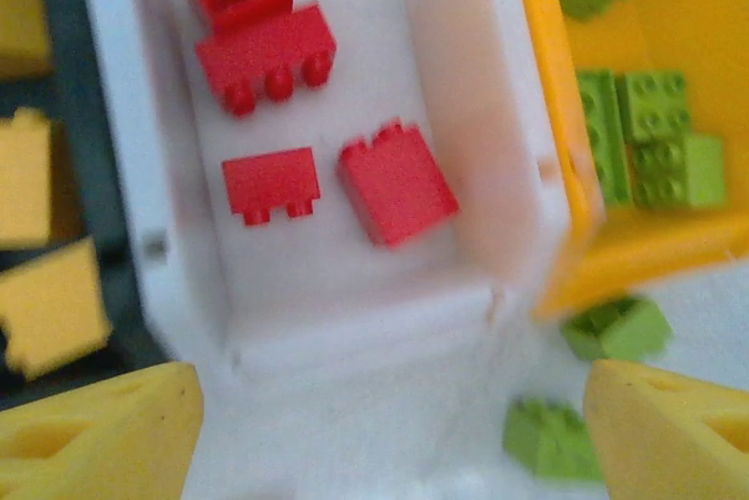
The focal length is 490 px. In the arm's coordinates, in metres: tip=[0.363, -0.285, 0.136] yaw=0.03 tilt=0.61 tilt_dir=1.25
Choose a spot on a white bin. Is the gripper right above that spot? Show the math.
White bin: at (133, 151)
Spot straight below the gripper: (339, 331)
Error right in the image ≈ -0.057 m
Error up in the image ≈ 0.051 m
Image right, in the arm's axes = (cos(yaw), sin(yaw)) = (cos(0.03), sin(0.03)) = (1.000, 0.030)
Image up, in the arm's axes = (-sin(yaw), cos(yaw)) = (-0.030, 1.000)
Move = error right * image right + error up * image up = -0.057 * (1.000, 0.030) + 0.051 * (-0.030, 1.000) = (-0.059, 0.049) m
Goal = tip + move = (0.363, -0.285) + (-0.059, 0.049) = (0.304, -0.236) m
Distance to move = sqrt((-0.059)^2 + 0.049^2) = 0.077 m
Lined up (within 0.02 m)? 0.077 >= 0.02, so no
